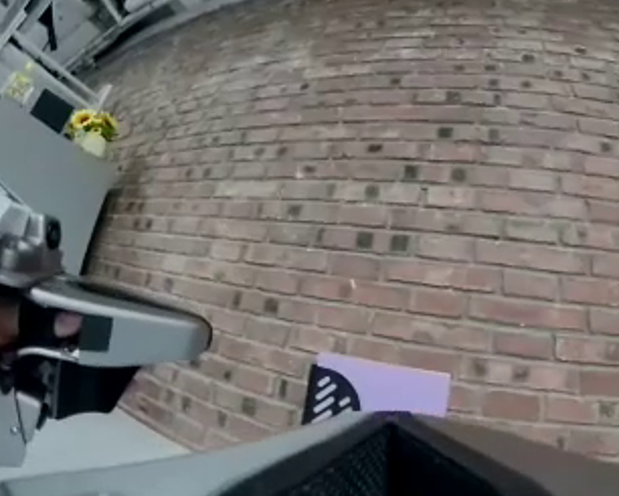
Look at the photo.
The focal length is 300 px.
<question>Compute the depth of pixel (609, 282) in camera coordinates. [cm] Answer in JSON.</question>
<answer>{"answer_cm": 41.1}</answer>
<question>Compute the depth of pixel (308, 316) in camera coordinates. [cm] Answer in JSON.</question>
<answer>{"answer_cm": 67.0}</answer>
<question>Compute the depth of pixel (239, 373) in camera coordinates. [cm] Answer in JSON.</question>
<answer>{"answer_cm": 70.4}</answer>
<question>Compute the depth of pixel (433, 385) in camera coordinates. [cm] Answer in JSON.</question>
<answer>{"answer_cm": 44.4}</answer>
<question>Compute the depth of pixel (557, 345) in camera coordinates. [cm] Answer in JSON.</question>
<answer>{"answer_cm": 43.0}</answer>
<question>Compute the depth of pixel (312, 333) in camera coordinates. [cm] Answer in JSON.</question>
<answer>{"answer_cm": 65.5}</answer>
